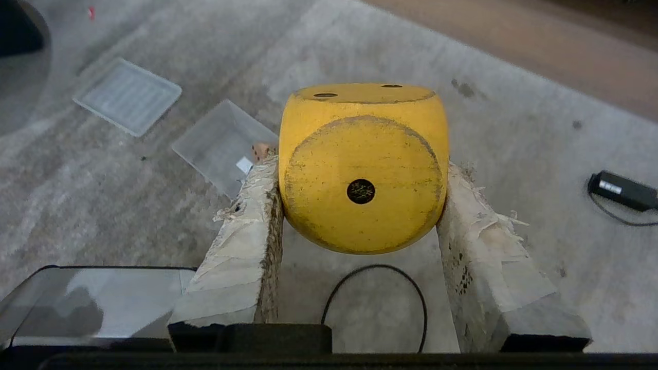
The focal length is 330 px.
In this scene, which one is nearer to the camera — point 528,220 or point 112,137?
point 528,220

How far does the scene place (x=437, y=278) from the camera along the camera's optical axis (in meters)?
0.68

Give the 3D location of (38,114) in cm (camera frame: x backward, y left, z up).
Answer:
(-93.7, 83.0, 20.9)

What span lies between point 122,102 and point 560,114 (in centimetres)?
119.8

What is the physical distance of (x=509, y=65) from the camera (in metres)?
0.92

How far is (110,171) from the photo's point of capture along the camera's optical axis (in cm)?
84.1

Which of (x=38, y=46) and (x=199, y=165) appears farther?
(x=38, y=46)

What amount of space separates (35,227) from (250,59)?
698 millimetres

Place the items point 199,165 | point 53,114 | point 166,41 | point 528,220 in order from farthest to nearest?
1. point 166,41
2. point 53,114
3. point 199,165
4. point 528,220

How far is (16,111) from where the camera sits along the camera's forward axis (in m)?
0.95

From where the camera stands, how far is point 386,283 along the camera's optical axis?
0.69m

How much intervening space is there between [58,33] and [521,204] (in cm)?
148.7

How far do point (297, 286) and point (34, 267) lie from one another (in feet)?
1.97

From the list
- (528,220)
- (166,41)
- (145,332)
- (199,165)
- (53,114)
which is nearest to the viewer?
(145,332)

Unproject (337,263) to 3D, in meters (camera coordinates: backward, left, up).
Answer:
(-0.709, -0.018, -0.164)

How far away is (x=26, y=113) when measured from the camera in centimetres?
94.1

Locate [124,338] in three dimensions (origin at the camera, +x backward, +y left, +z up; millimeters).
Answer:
(-429, 268, -199)

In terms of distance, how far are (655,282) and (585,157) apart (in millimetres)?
298

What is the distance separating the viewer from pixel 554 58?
36.58 inches

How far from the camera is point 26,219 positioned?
2.606 ft

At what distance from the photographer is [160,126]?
0.89m

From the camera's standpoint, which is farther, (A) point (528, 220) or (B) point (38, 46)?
(B) point (38, 46)

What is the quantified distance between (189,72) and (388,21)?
62.9cm
